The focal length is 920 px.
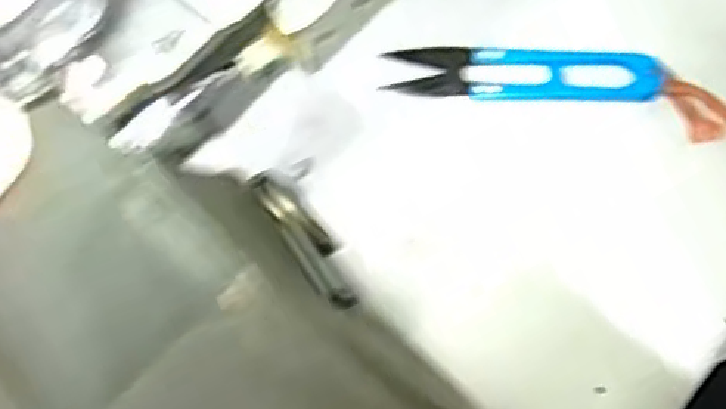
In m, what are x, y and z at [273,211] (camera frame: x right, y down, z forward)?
(-0.021, 0.002, 0.228)

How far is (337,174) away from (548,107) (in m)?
0.080

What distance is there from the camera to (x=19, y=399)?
0.181 meters

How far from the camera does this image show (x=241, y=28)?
20.8 cm

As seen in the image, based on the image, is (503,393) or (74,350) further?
(503,393)

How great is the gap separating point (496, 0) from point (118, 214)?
8.12 inches

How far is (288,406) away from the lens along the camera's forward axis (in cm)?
17.2

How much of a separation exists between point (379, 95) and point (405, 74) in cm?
1.2

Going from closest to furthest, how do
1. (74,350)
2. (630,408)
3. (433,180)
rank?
(74,350)
(630,408)
(433,180)

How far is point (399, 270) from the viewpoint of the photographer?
1.041 ft

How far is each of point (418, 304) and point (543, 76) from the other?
0.314 ft

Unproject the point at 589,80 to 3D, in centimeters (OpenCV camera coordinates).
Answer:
(8.3, -4.5, 32.8)

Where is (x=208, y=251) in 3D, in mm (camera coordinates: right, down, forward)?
(-30, 9, 187)

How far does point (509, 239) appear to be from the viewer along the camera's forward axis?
315 millimetres

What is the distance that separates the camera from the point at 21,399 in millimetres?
181

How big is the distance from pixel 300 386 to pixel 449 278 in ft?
0.482

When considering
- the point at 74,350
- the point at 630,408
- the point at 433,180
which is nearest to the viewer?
the point at 74,350

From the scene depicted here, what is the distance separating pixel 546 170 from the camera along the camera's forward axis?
0.320 m

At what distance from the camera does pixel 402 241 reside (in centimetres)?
32.1

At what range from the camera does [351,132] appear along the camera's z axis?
338mm

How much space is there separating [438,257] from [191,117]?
0.425 ft

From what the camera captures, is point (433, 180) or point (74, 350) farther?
point (433, 180)
